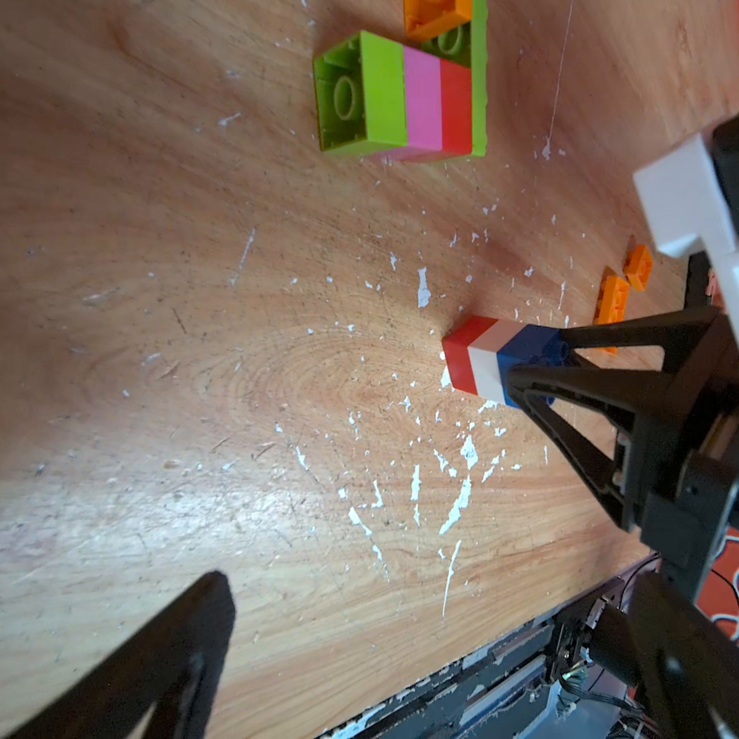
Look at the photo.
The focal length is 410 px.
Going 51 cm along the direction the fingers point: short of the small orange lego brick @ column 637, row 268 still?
Nope
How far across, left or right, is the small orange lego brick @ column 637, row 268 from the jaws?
20.1 cm right to line up with the small orange lego brick @ column 637, row 268.
